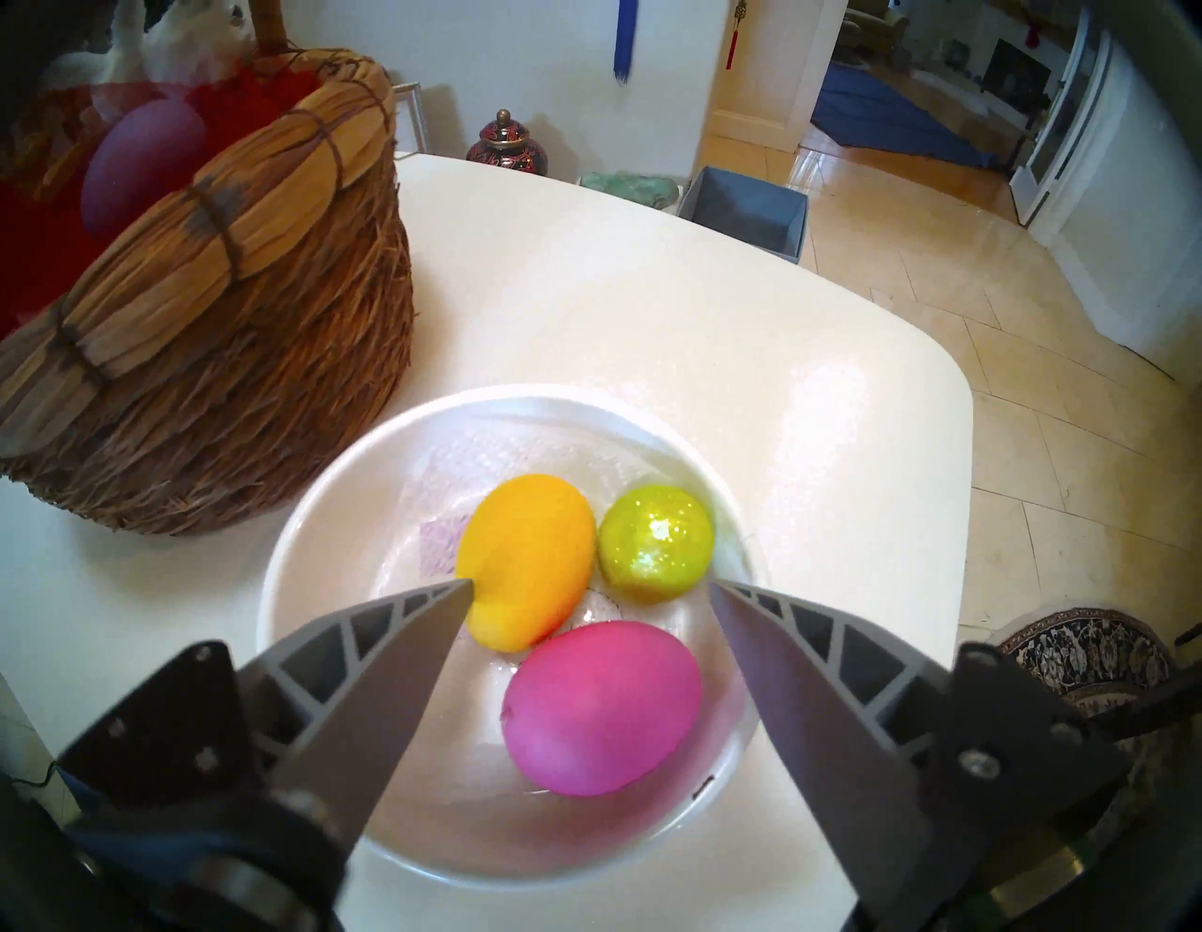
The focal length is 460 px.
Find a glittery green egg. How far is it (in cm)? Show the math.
Position in the image: (655, 542)
Edge pixels: (596, 545), (715, 541)
Size in the image = sqrt((715 - 596)^2 + (545 - 541)^2) = 119 px
Physical size ≈ 3.5 cm
Distance from the camera = focal length * physical size / size in the image = 460 * 3.5 / 119 = 13.5 cm
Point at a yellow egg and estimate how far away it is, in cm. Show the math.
Position in the image: (527, 565)
Edge pixels: (488, 647), (560, 478)
Size in the image = sqrt((560 - 488)^2 + (647 - 478)^2) = 184 px
Physical size ≈ 5.5 cm
Distance from the camera = focal length * physical size / size in the image = 460 * 5.5 / 184 = 13.8 cm
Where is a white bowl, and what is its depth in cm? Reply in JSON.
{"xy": [312, 522], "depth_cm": 12.9}
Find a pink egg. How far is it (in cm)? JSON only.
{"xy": [602, 706], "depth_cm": 10.4}
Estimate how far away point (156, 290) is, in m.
0.085
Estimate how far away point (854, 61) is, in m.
3.288
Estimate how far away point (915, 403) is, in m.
0.233
